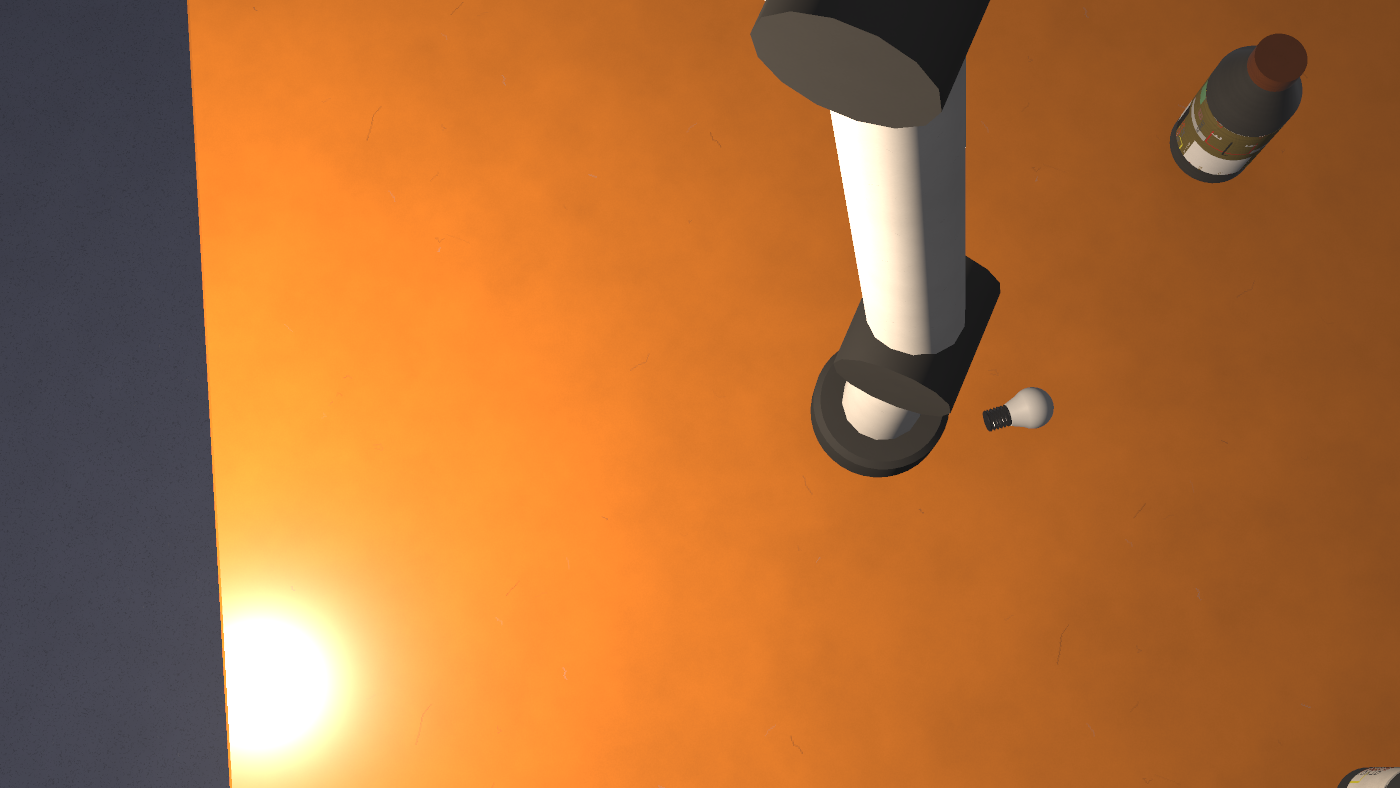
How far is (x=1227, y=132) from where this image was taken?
3.133 ft

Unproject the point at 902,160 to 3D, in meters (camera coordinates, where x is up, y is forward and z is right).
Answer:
(0.082, 0.559, 0.071)

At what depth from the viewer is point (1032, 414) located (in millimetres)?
968

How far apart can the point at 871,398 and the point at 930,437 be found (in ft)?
0.315

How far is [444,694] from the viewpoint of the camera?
3.132ft

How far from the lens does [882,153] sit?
556 millimetres

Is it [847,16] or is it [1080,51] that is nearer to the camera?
[847,16]

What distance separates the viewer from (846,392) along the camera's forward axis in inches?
36.59

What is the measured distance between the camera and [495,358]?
3.286 feet

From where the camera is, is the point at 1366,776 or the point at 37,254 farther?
the point at 37,254

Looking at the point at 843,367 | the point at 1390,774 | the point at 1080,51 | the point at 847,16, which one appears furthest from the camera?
the point at 1080,51

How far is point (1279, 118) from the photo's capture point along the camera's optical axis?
3.067 feet

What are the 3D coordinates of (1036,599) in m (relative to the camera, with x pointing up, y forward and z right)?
(-0.124, 0.966, 0.204)

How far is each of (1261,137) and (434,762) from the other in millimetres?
617

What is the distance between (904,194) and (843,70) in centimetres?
11.1

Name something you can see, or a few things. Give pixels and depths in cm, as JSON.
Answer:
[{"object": "bulb", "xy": [1021, 411], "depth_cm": 97.0}]

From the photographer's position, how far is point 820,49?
47.6 centimetres

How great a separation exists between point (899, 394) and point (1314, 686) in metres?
0.356
